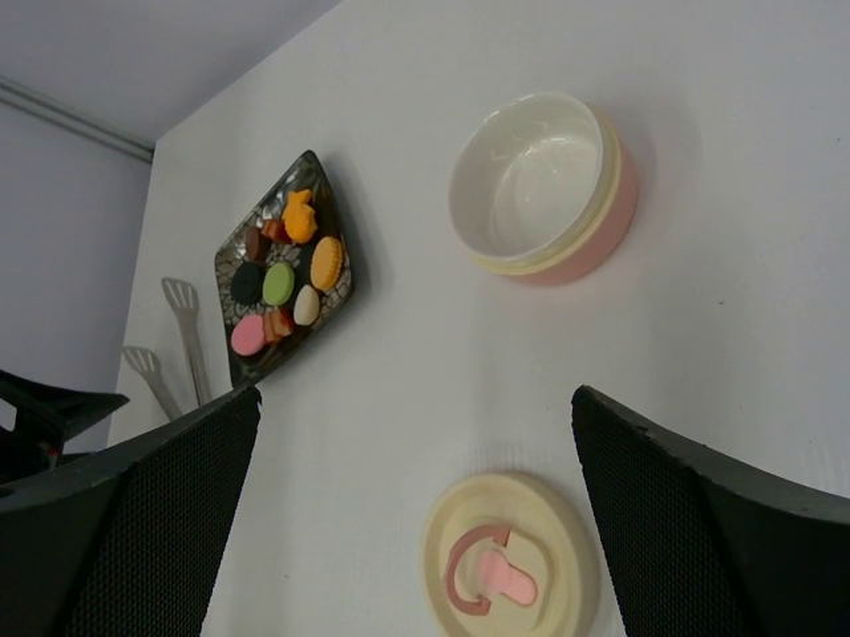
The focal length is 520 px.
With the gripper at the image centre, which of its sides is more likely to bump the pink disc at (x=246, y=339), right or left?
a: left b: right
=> a: left
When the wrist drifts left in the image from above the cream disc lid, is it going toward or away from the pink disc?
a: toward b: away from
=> a: toward
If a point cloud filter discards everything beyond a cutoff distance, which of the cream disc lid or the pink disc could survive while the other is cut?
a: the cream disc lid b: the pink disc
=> a: the cream disc lid
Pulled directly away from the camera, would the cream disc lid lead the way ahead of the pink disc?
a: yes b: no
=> b: no
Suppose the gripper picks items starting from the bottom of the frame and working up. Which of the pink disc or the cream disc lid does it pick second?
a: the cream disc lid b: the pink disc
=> b: the pink disc
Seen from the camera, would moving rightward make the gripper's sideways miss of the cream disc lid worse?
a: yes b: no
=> b: no
